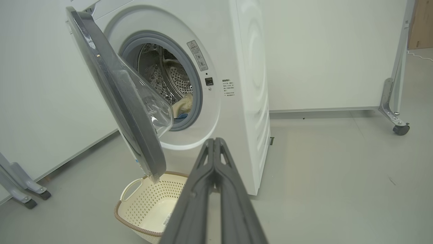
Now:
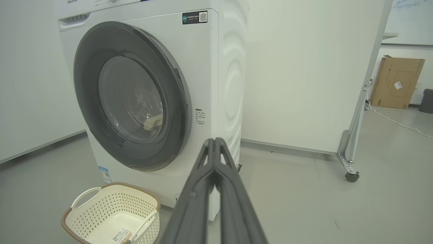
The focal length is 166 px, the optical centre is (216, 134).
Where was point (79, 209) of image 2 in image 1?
[128, 201]
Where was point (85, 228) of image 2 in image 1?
[137, 217]
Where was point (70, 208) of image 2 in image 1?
[120, 201]
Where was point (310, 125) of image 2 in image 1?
[345, 80]
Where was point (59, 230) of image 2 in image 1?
[114, 222]
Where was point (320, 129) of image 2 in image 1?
[357, 83]
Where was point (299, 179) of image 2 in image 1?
[340, 141]
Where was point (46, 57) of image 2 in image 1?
[65, 67]
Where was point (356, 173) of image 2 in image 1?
[406, 124]
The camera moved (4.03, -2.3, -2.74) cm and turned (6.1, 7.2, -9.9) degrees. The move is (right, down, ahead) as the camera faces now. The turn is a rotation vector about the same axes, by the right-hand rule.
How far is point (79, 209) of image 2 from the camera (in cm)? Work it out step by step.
In image 1: (128, 201)
Lens distortion: too large to triangulate
Depth by eye ≈ 59.0 cm
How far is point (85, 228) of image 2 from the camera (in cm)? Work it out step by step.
In image 1: (137, 217)
Lens distortion: too large to triangulate
Depth by eye ≈ 60.8 cm
